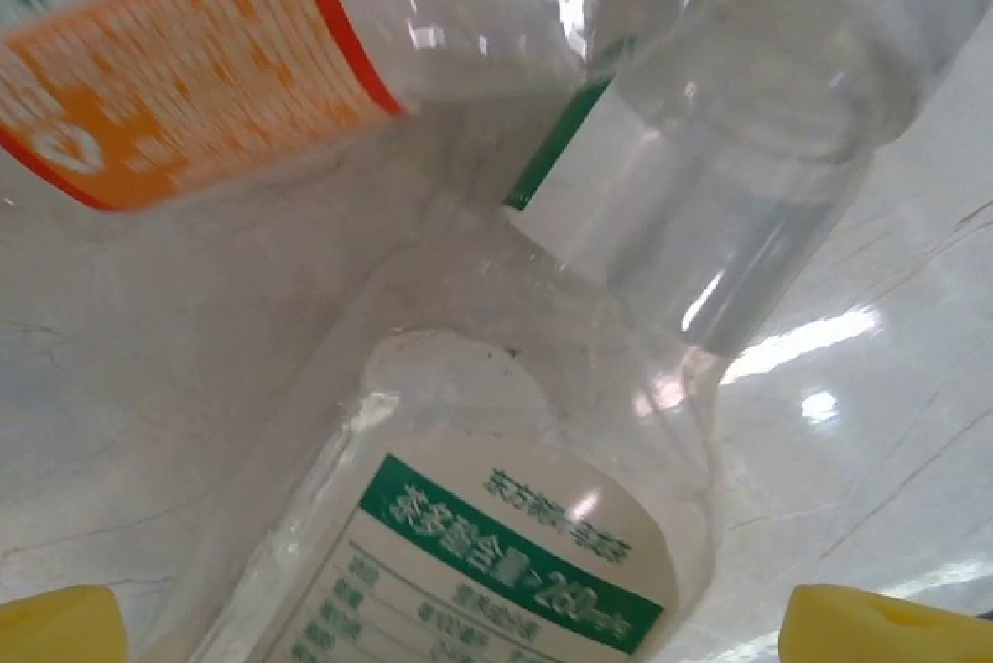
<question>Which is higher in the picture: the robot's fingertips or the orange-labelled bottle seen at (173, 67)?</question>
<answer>The orange-labelled bottle seen at (173, 67).</answer>
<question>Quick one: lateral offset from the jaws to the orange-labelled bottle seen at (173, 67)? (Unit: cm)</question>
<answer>2.7cm left.</answer>
